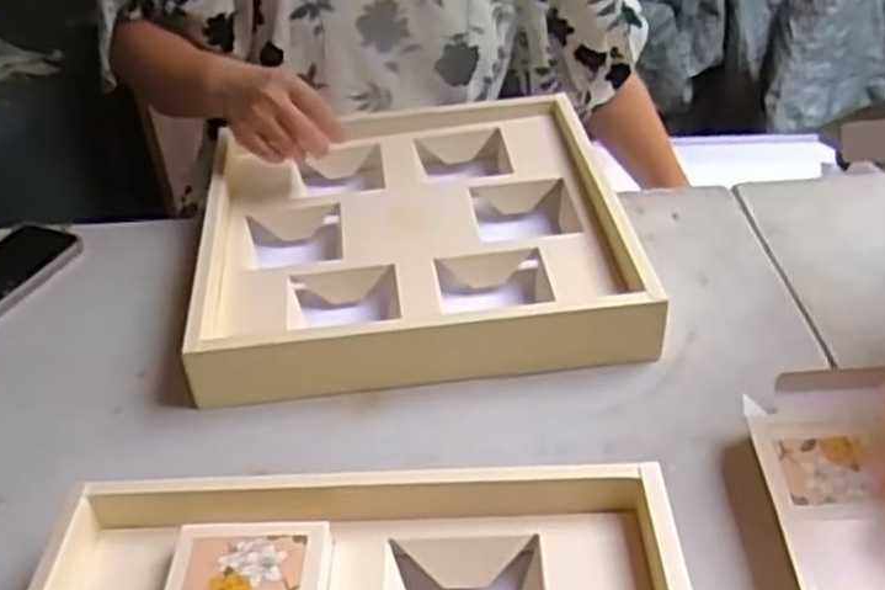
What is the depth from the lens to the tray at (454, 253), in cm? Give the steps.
Edges: (180, 347), (666, 294)
Actual size across the view: about 42.1 cm
Size in pixels = sqrt((666 - 180)^2 + (347 - 294)^2) = 489 px
Focal length: about 920 px
Distance = focal length * actual size / size in pixels = 920 * 42.1 / 489 = 79.2 cm
